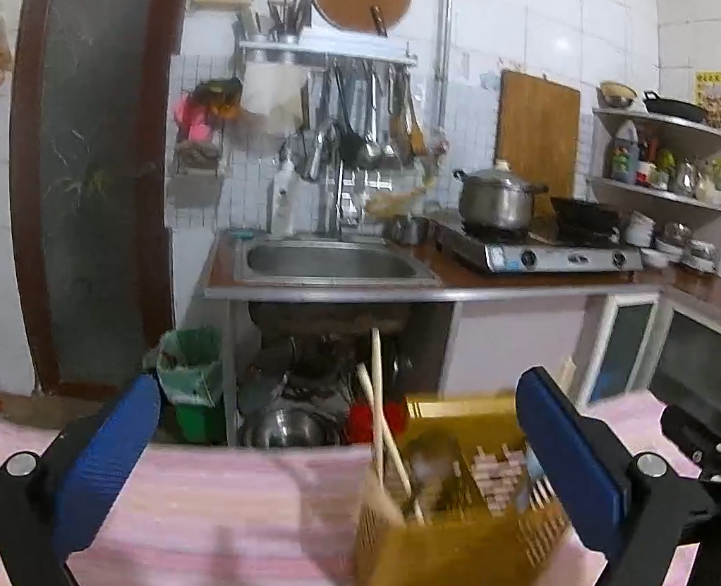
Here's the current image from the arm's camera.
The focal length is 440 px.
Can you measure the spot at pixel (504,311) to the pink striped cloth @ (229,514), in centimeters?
Approximately 99.6 centimeters.

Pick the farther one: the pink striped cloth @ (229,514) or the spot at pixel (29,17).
It's the spot at pixel (29,17).

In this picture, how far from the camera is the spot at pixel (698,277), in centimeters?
Somewhere near 150.5 centimeters.

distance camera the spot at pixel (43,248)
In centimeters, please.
I'd estimate 130.0 centimeters.

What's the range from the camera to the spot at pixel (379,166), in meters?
Depth: 1.416 meters.

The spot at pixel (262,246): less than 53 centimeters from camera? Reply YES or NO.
NO.

